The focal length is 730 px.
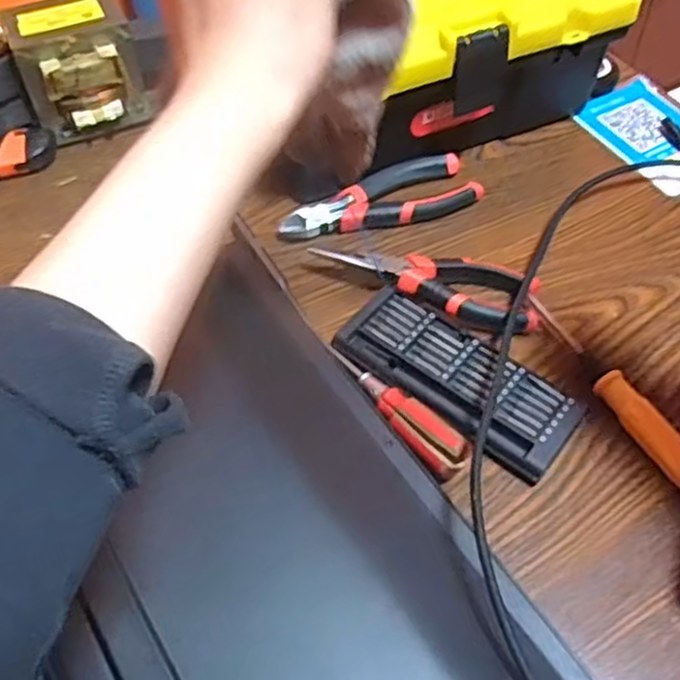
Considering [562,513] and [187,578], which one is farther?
[562,513]

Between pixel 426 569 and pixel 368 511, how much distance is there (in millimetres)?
42

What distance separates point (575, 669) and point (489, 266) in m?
0.259

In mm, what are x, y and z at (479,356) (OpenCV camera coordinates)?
(89, 11, 467)

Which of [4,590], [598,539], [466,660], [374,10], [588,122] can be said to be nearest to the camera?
[4,590]

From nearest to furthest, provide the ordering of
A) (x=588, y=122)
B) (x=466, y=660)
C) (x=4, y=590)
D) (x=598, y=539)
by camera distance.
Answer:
(x=4, y=590) → (x=466, y=660) → (x=598, y=539) → (x=588, y=122)

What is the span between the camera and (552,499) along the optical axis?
42.4 cm

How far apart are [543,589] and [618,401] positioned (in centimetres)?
12.7

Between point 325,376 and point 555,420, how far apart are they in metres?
0.142

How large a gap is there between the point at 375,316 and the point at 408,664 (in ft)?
0.721

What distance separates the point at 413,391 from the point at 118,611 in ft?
0.696

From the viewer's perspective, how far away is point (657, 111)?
62.6 centimetres

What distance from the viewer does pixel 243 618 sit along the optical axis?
13.77 inches

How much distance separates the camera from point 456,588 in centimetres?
37.2

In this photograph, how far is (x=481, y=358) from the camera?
0.466 meters

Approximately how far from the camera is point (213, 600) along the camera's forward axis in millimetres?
352

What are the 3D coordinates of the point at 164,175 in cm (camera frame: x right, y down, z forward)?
(-5.5, -5.2, 22.8)

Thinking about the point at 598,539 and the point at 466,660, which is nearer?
the point at 466,660

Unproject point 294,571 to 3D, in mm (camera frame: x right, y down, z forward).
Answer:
(-23, 117, 365)

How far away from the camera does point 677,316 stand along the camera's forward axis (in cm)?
50.4

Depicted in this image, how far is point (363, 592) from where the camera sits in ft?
1.182

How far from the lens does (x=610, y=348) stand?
1.601 feet

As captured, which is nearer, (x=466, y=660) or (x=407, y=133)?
(x=466, y=660)
